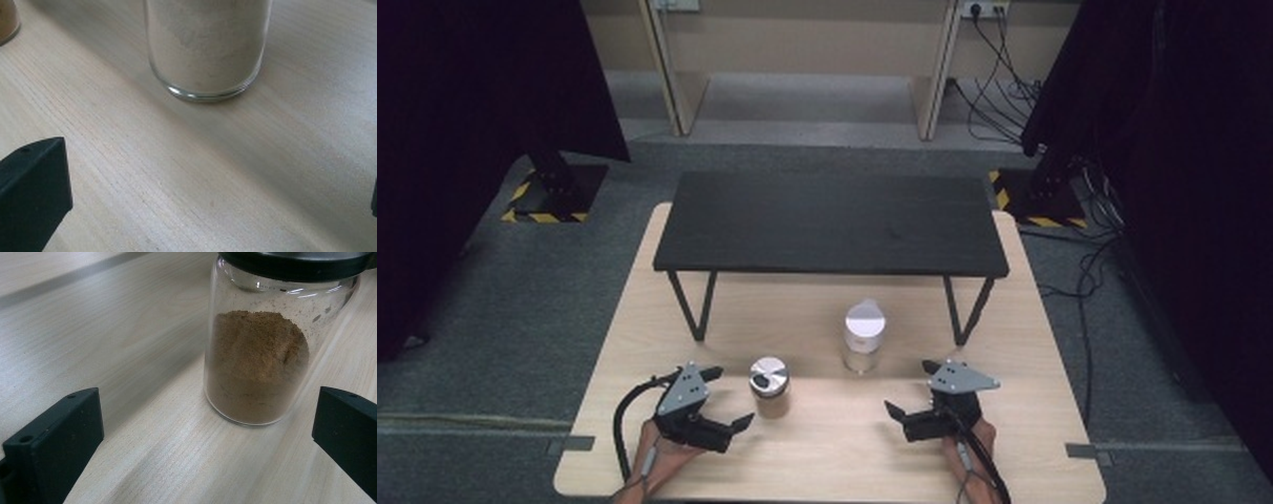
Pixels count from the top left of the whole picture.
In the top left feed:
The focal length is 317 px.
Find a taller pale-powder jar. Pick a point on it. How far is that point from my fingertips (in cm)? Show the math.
Where the fingertips would meet: at (216, 149), depth ≈ 11.2 cm
Taller pale-powder jar: at (208, 22), depth ≈ 14.4 cm
Forward = object depth - fingertip depth = 14.4 - 11.2 = 3.2 cm
Right of the fingertips ≈ -0.1 cm
Down from the fingertips ≈ -5.5 cm
Total distance = √(forward² + right² + down²) = √(3.2² + (-0.1)² + (-5.5)²) = 6.4 cm
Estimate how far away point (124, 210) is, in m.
0.133
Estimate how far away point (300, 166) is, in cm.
14.8
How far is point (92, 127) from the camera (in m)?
0.161
